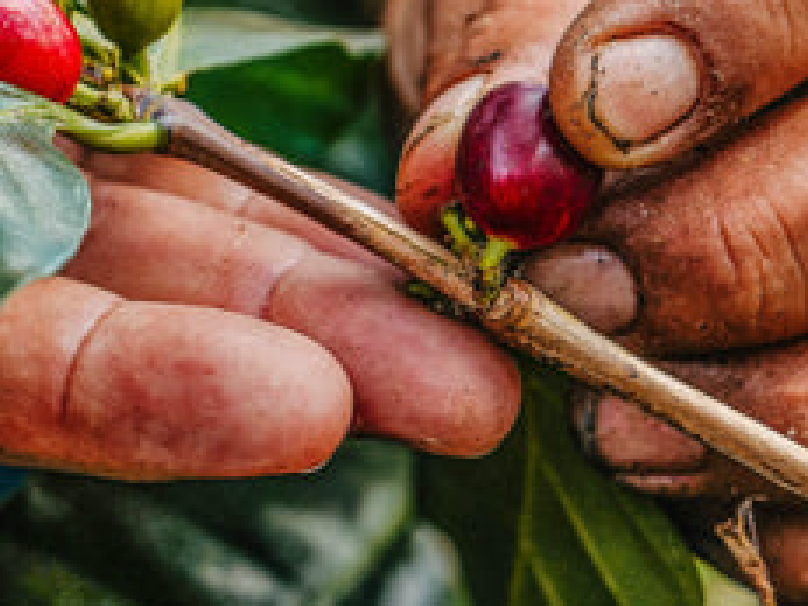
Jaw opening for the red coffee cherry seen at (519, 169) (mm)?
11
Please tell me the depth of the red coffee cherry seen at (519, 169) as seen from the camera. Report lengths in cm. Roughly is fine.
19
